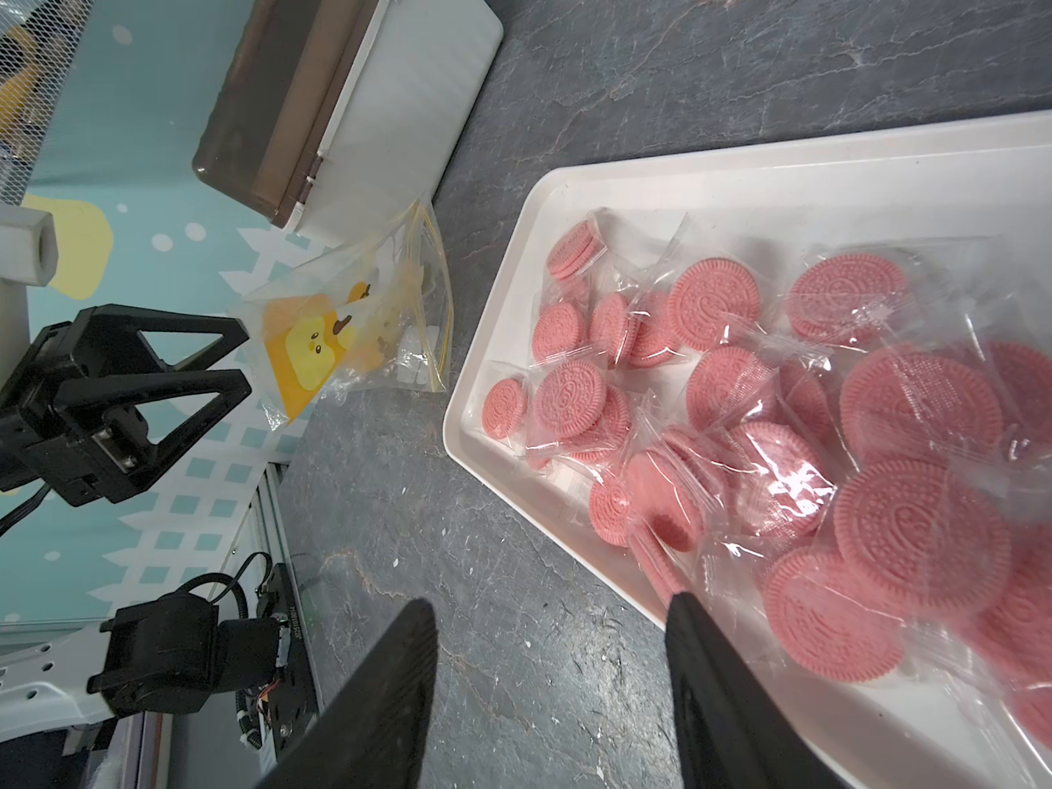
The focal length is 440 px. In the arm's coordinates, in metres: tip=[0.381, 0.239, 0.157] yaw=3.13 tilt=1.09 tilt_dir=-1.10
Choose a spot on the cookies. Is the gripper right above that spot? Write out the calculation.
Cookies: at (914, 533)
Spot straight below the gripper: (757, 620)
Error right in the image ≈ 0.062 m
Error up in the image ≈ 0.025 m
Image right, in the arm's axes = (cos(yaw), sin(yaw)) = (cos(3.13), sin(3.13)) = (-1.000, 0.012)
Image up, in the arm's axes = (-sin(yaw), cos(yaw)) = (-0.012, -1.000)
Move = error right · image right + error up · image up = 0.062 · (-1.000, 0.012) + 0.025 · (-0.012, -1.000) = (-0.062, -0.024) m
Target = tip + move = (0.381, 0.239) + (-0.062, -0.024) = (0.319, 0.215) m
Length of the move = √((-0.062)² + (-0.024)²) = 0.066 m
Lined up (within 0.02 m)? 0.066 ≥ 0.02, so no
